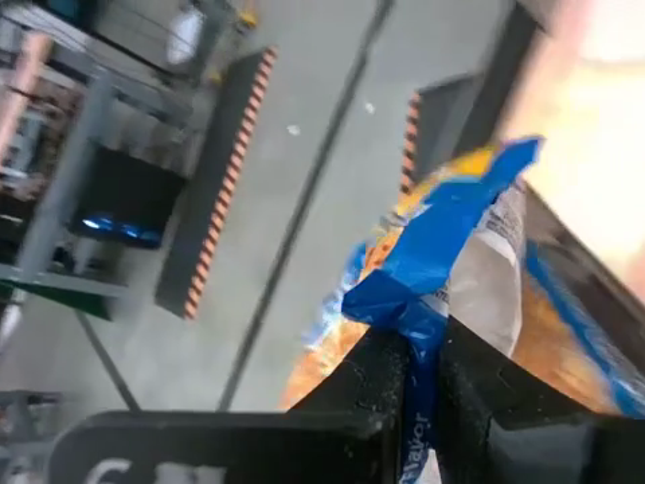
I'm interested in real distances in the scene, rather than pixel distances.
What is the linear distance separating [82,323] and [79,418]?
2.261ft

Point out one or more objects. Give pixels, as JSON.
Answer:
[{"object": "blue-and-yellow packet", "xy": [475, 242]}]

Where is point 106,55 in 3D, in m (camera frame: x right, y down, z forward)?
(-1.422, -1.237, 3.049)

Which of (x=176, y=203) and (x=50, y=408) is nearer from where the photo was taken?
(x=176, y=203)

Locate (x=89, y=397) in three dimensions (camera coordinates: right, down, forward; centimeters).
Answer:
(-147.4, 99.0, 291.3)

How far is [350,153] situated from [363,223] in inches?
12.39

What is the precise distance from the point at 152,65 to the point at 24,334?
2.887m

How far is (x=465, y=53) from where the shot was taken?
4.543ft

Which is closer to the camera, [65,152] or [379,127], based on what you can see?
[379,127]

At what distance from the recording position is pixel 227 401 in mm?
1809

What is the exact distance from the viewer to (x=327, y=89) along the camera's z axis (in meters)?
1.880

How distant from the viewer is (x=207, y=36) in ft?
9.072

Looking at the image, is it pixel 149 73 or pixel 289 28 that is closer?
pixel 289 28

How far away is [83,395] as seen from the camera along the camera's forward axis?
2.972 metres

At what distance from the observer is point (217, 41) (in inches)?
110.25

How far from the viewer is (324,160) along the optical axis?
5.797 ft

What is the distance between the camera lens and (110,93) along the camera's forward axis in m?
2.495

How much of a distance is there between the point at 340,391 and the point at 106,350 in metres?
3.174
